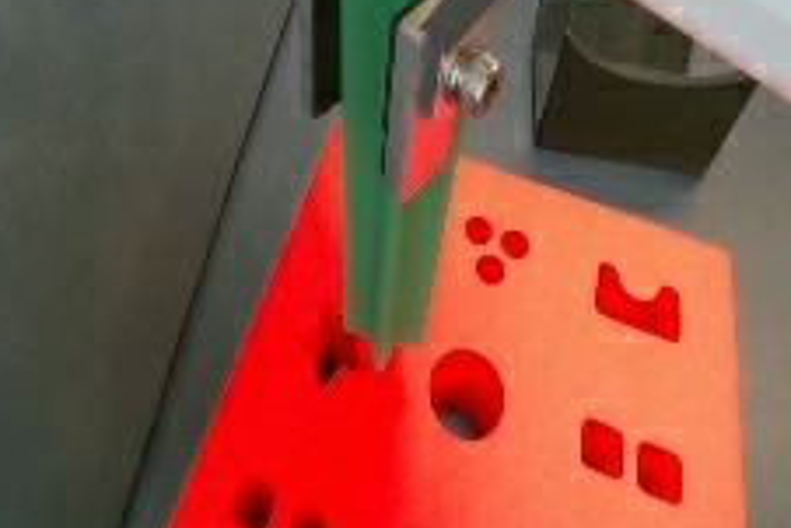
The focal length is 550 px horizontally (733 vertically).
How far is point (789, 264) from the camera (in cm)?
35.2
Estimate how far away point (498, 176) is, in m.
0.321
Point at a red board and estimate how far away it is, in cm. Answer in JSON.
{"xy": [589, 515], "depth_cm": 23.3}
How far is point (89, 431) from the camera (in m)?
0.272
